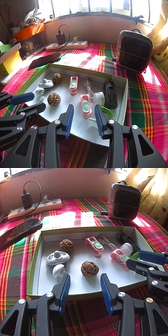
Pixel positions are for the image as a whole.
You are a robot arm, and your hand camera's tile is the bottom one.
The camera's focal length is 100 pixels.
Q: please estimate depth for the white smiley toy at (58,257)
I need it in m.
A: 0.164 m.
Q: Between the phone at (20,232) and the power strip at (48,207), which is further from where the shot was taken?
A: The power strip.
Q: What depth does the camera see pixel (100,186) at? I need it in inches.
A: 19.2 in.
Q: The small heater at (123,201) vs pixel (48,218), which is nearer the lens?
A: The small heater at (123,201).
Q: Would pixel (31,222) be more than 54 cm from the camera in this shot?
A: No.
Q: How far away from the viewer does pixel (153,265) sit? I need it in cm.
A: 10.5 cm.
